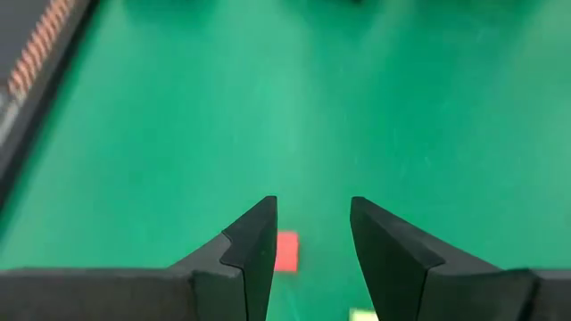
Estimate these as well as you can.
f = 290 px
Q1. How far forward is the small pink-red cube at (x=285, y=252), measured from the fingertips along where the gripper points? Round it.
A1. 12 centimetres

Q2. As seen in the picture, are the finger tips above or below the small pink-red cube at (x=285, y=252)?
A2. above

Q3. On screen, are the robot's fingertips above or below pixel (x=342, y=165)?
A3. below

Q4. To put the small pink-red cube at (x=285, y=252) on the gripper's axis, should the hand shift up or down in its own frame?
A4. down

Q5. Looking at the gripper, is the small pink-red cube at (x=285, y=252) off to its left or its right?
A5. left

